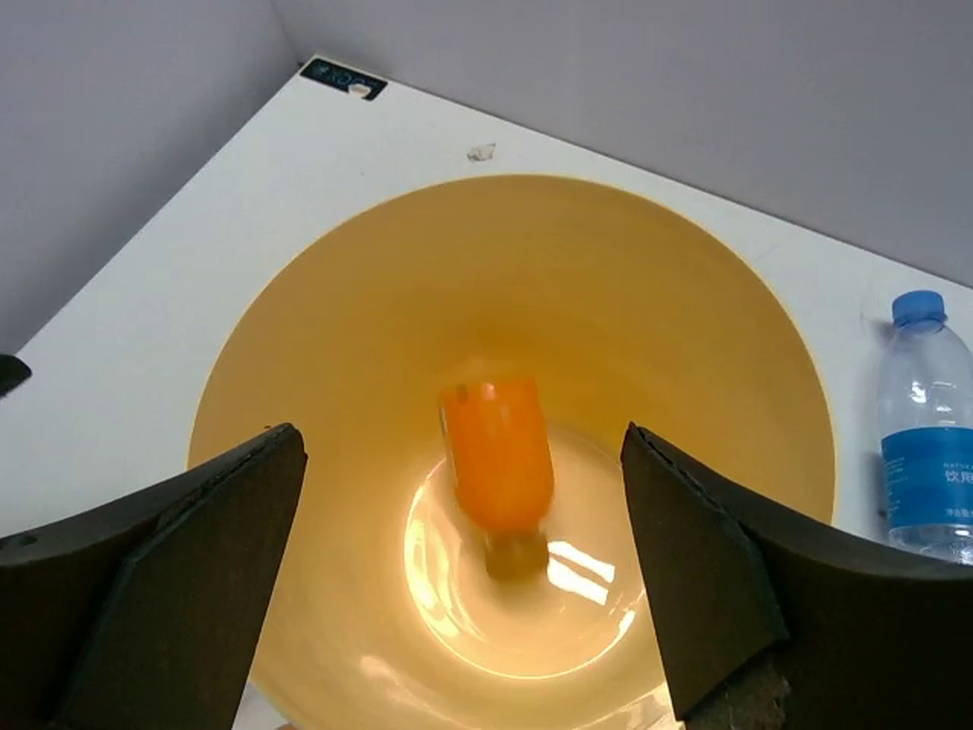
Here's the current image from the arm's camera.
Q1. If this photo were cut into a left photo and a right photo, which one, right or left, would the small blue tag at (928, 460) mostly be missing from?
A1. left

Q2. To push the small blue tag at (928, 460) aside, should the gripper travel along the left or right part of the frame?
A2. right

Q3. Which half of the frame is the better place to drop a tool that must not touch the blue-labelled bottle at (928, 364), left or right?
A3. left

